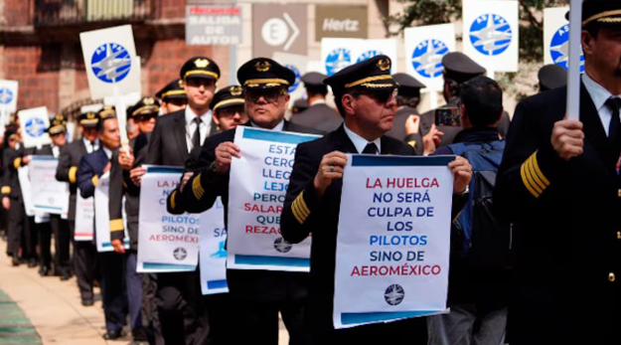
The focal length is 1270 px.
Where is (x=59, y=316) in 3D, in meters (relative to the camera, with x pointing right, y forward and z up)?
(-2.63, 13.34, -1.51)

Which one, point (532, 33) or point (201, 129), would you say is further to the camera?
point (532, 33)

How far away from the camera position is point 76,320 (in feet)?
42.8

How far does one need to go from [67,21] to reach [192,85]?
30.6 meters

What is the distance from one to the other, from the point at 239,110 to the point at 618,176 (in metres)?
4.07

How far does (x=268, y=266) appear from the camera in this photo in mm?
6652

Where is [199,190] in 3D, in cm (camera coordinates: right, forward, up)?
(-61, 700, -10)

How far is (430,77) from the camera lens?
13.0 m

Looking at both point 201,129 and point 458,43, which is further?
point 458,43

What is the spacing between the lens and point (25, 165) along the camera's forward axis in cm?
2044

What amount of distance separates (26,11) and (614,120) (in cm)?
3733

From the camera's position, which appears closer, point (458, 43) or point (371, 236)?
point (371, 236)

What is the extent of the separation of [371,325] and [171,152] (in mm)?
3921

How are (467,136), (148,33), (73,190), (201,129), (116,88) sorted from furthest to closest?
(148,33)
(73,190)
(116,88)
(201,129)
(467,136)

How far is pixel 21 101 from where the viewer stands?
40.1 metres

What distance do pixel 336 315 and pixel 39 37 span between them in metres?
36.0

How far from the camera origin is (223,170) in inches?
266

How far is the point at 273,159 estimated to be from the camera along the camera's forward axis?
22.0 feet

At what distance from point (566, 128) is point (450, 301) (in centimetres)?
258

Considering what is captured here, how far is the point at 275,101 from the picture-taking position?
6.97m

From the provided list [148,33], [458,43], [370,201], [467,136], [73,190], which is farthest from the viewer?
[148,33]

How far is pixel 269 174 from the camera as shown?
21.9 feet

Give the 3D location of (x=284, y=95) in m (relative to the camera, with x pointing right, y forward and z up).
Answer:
(-0.14, 7.05, 0.42)
